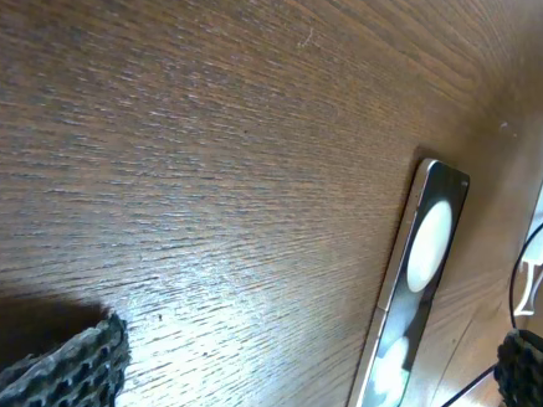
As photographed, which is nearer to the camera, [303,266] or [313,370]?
[303,266]

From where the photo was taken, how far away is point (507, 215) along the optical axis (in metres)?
0.392

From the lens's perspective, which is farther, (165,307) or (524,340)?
(165,307)

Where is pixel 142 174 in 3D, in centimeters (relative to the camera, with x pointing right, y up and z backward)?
(-3.0, 0.7, -10.0)

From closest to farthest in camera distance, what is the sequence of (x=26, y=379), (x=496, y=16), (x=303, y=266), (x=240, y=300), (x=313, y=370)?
(x=26, y=379) → (x=240, y=300) → (x=303, y=266) → (x=313, y=370) → (x=496, y=16)

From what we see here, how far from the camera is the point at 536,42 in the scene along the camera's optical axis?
32.0 centimetres

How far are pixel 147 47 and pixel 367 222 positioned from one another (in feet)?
0.404

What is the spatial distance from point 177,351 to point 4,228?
0.059m

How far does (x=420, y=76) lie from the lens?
18.7 centimetres

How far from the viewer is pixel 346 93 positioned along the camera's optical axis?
14.9 centimetres

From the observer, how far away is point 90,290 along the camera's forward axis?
0.098 metres

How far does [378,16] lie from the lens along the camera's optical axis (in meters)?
0.152

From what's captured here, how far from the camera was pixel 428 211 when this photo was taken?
211mm

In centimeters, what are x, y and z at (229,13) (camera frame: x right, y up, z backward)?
(-1.1, 4.9, -10.6)

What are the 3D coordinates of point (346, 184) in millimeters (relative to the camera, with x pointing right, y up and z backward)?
(31, 8, -163)

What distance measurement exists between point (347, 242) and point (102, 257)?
0.345 feet

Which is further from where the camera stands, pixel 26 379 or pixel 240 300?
pixel 240 300

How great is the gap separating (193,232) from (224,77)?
43mm

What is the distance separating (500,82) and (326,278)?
0.703 ft

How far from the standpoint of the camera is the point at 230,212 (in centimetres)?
12.2

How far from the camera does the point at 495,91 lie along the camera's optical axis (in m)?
0.271

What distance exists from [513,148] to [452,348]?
0.638 feet

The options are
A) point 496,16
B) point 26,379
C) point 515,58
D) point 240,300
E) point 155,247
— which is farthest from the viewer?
point 515,58
